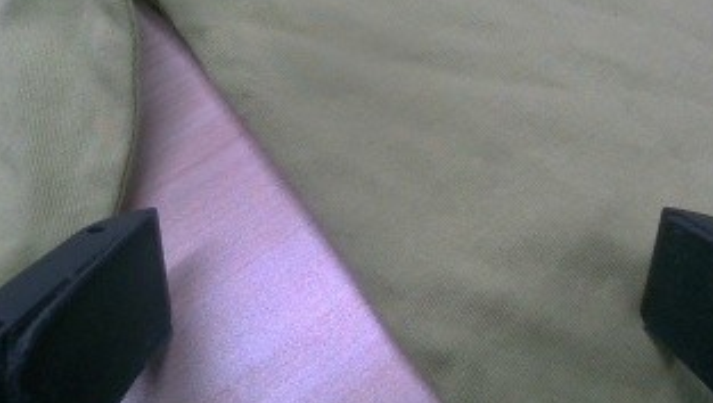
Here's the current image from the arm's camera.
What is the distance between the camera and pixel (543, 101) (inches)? Around 4.7 inches
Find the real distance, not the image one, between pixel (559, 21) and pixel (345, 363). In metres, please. Around 0.104 metres
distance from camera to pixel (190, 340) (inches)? Around 3.7 inches
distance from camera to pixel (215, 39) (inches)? Around 5.0 inches
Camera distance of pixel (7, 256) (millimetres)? Around 98 millimetres
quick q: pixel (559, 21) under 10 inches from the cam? Yes
